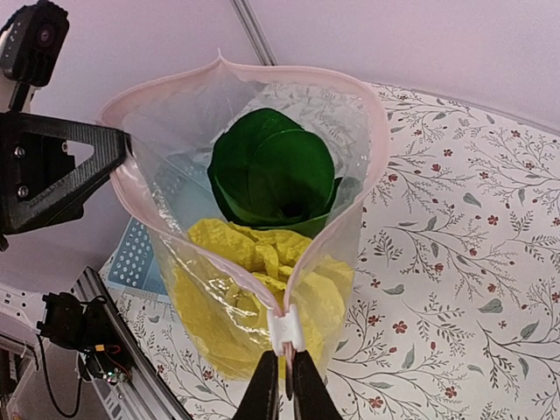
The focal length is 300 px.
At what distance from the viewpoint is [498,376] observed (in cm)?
24.1

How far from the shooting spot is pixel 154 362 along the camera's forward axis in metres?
0.411

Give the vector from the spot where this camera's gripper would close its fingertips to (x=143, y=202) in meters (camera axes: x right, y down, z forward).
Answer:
(-0.066, -0.055, 0.037)

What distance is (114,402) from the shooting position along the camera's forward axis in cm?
38.6

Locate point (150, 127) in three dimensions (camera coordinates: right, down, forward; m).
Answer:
(-0.074, -0.046, 0.154)

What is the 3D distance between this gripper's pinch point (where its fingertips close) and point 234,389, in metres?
0.327

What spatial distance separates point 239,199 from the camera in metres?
0.190

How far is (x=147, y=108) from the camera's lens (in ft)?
0.494

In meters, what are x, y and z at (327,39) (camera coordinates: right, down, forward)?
(0.108, -0.389, 0.608)

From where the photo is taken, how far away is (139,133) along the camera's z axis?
0.489ft

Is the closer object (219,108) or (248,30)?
(219,108)

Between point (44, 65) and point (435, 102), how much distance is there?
0.599 metres

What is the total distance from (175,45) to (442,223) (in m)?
0.648

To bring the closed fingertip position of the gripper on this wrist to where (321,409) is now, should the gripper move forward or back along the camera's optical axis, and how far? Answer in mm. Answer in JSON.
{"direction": "back", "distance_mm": 35}

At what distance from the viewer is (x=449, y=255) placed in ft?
1.143

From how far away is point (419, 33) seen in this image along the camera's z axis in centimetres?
45.2

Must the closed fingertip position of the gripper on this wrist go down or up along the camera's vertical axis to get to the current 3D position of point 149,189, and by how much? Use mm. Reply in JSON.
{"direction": "up", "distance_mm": 61}

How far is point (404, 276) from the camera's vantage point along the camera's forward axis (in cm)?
35.9

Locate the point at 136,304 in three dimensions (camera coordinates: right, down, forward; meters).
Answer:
(-0.270, 0.181, 0.495)

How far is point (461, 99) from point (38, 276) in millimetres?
999

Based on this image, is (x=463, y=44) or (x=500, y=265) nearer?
(x=500, y=265)

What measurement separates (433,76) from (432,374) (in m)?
0.529

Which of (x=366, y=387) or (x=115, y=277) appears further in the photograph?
(x=115, y=277)

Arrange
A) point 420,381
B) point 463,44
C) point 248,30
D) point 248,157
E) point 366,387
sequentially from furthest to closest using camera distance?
point 248,30 > point 463,44 > point 366,387 > point 420,381 > point 248,157

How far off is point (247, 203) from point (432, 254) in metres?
0.286

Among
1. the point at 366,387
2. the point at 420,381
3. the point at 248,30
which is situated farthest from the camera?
the point at 248,30

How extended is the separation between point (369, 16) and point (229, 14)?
368mm
